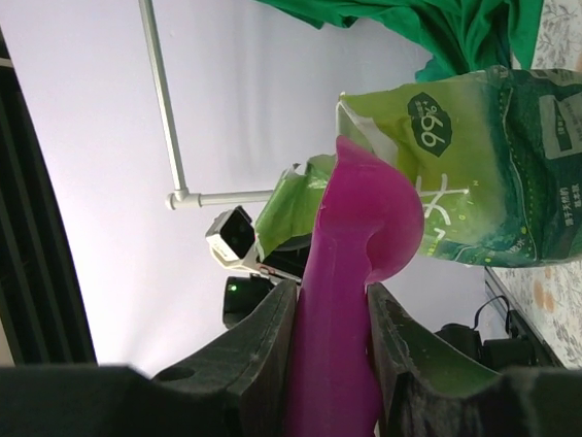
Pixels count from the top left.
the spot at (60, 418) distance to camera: 3 cm
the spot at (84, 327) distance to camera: 259 cm
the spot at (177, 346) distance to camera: 107 cm
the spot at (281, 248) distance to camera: 44 cm
